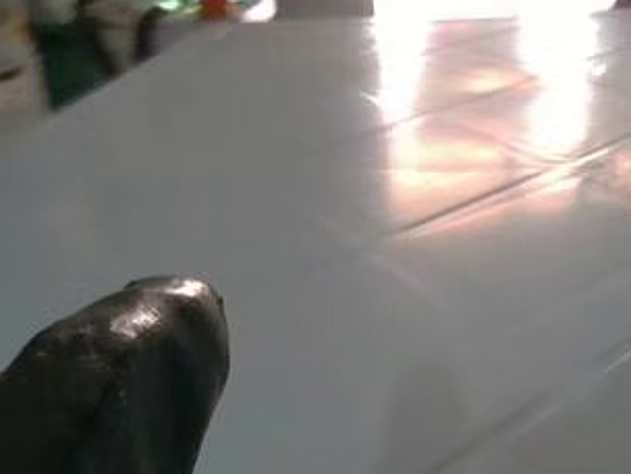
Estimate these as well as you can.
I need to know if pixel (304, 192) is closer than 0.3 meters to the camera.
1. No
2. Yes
1

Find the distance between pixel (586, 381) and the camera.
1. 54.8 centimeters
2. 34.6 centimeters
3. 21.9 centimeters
3

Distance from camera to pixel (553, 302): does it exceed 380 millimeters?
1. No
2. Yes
1

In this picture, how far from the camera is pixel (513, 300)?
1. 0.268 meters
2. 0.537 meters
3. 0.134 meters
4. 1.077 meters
1

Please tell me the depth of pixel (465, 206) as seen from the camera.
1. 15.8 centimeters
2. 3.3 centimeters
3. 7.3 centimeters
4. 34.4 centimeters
4

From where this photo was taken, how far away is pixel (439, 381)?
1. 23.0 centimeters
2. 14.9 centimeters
1

